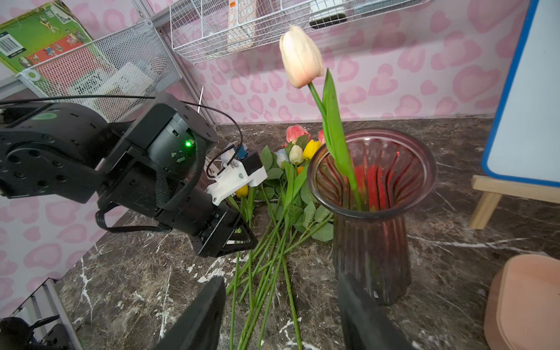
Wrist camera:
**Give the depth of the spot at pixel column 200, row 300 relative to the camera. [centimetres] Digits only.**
8.0

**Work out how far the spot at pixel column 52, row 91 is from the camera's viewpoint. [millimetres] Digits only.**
473

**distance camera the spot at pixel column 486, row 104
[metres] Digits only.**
0.441

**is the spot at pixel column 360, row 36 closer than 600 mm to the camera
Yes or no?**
yes

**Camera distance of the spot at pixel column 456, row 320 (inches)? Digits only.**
9.5

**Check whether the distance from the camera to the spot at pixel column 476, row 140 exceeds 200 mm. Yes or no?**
yes

